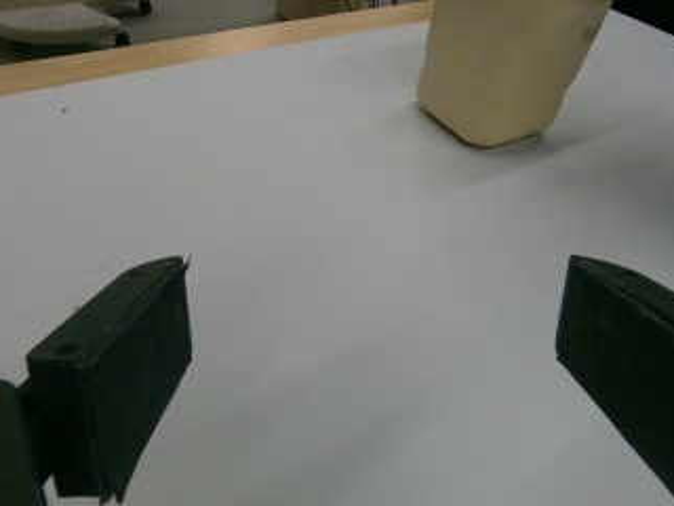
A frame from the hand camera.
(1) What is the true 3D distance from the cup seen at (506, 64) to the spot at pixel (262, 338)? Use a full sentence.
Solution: The segment joining the cup seen at (506, 64) and the spot at pixel (262, 338) has a length of 205 mm.
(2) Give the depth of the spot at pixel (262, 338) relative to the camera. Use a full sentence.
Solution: From where the picture was taken, the spot at pixel (262, 338) is about 197 mm away.
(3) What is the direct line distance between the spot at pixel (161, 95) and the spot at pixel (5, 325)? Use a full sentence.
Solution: The distance separating the spot at pixel (161, 95) and the spot at pixel (5, 325) is roughly 200 mm.
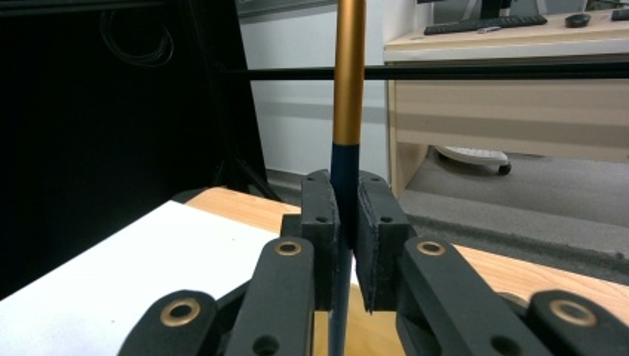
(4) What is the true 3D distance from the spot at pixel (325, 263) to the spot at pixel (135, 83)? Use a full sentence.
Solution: The segment joining the spot at pixel (325, 263) and the spot at pixel (135, 83) has a length of 1400 mm.
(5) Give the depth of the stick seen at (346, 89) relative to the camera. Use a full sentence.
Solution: From where the picture was taken, the stick seen at (346, 89) is about 85 mm away.
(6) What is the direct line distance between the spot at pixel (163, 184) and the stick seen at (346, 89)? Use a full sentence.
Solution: The distance separating the spot at pixel (163, 184) and the stick seen at (346, 89) is roughly 1471 mm.
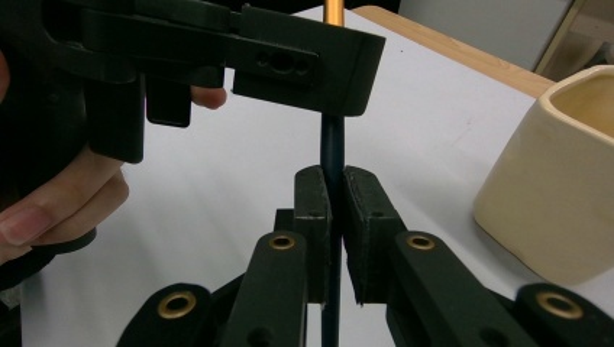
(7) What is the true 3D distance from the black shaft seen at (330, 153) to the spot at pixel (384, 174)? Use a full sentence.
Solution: The segment joining the black shaft seen at (330, 153) and the spot at pixel (384, 174) has a length of 203 mm.
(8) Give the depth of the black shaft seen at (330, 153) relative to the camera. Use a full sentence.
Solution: From where the picture was taken, the black shaft seen at (330, 153) is about 86 mm away.
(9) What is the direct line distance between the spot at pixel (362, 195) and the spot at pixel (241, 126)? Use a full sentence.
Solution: The distance separating the spot at pixel (362, 195) and the spot at pixel (241, 126) is roughly 268 mm.
